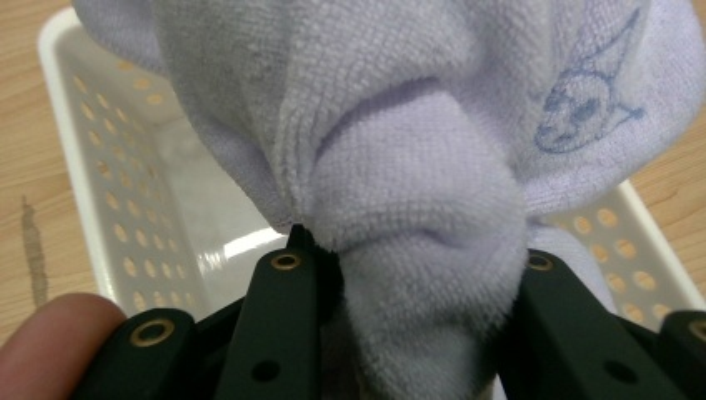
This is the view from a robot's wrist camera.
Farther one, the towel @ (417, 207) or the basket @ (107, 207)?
The basket
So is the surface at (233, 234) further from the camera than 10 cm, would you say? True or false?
True
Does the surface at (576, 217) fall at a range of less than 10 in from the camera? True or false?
True
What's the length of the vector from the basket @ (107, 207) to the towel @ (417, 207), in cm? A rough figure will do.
14 cm
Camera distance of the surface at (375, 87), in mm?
61 mm
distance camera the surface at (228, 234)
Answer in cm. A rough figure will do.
22 cm
